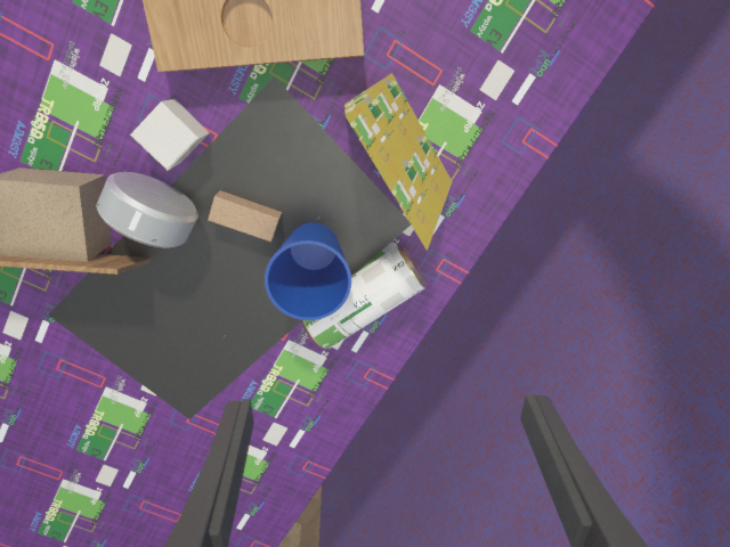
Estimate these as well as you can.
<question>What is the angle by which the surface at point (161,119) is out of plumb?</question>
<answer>90°</answer>
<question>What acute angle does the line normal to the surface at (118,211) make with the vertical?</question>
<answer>21°</answer>
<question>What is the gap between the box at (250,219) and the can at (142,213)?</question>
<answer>10 millimetres</answer>
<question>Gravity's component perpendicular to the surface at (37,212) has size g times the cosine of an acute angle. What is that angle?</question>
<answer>0°</answer>
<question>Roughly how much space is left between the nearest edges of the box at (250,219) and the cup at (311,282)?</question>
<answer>13 millimetres</answer>
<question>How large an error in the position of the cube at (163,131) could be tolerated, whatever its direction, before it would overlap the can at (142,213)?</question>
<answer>25 millimetres</answer>
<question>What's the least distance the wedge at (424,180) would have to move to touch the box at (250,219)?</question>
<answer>114 millimetres</answer>
